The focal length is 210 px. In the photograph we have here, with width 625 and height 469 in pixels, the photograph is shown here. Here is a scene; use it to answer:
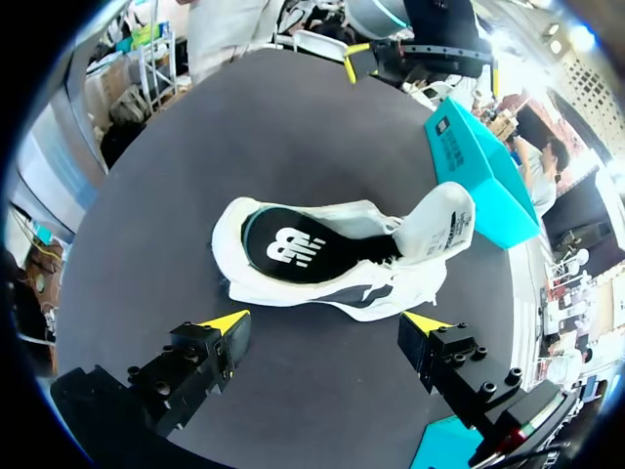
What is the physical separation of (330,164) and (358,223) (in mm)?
183

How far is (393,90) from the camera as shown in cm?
59.8

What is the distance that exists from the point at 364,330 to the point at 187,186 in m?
0.312

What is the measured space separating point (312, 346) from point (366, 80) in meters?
0.793

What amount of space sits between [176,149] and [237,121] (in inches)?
4.94

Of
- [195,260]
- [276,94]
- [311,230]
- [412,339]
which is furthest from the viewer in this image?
[276,94]

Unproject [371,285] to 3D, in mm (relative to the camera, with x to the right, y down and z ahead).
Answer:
(41, 41, 178)

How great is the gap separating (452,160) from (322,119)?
0.983 ft

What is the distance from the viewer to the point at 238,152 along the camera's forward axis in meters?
0.285

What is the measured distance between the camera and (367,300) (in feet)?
0.666

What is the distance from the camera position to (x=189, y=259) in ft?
0.680

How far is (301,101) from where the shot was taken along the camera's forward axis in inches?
15.25

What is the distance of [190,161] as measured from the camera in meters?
0.253

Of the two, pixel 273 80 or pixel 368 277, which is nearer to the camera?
pixel 368 277

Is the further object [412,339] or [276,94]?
[276,94]

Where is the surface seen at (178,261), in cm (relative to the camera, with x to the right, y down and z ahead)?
(-17.9, 2.6, 20.1)

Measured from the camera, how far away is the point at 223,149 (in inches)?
10.96

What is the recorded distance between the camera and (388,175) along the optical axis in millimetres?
364

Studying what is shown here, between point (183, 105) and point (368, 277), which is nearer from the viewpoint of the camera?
point (368, 277)

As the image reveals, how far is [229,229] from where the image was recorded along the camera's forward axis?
13.2 centimetres

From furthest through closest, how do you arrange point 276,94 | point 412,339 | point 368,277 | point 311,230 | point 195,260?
1. point 276,94
2. point 195,260
3. point 311,230
4. point 368,277
5. point 412,339

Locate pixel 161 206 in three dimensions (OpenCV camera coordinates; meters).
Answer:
(-0.228, -0.047, 0.215)

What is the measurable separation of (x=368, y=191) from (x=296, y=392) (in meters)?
0.310
